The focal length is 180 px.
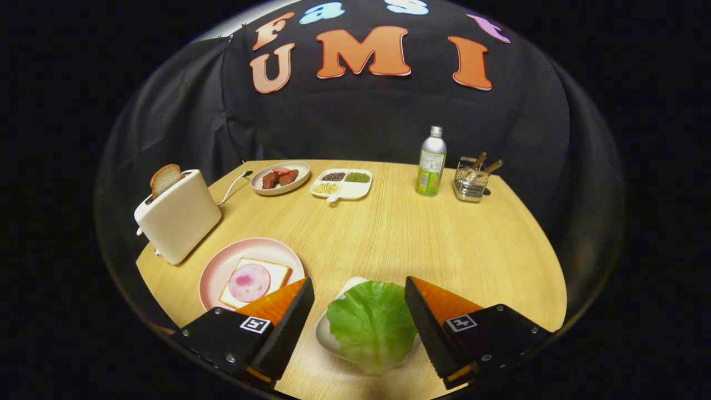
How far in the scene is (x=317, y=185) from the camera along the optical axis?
1.584 feet

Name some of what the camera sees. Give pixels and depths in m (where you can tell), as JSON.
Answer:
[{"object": "pink plate", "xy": [222, 267], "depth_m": 0.239}, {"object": "leafy greens", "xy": [371, 325]}, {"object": "toaster", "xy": [178, 216]}, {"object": "white tray", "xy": [324, 333], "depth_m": 0.169}]

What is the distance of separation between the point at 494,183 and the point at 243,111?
1.237 metres

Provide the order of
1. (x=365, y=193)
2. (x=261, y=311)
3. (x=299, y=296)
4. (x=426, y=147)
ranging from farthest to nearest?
(x=365, y=193) → (x=426, y=147) → (x=299, y=296) → (x=261, y=311)

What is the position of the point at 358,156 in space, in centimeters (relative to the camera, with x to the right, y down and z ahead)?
(-1.1, -23.5, 71.0)

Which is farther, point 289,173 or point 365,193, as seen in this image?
point 289,173

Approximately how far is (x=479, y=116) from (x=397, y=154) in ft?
1.218

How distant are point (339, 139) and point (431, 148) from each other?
1.471ft

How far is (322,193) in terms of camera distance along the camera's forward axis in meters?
0.449

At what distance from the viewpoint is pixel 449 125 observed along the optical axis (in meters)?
0.532

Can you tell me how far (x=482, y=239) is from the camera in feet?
1.010

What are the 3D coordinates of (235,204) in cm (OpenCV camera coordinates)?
(-36.5, -0.8, 44.2)

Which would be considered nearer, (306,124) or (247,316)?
(247,316)

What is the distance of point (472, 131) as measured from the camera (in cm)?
51.7

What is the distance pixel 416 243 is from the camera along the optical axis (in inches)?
12.59

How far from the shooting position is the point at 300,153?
796 millimetres

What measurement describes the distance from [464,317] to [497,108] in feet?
2.468

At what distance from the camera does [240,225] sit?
1.213 feet
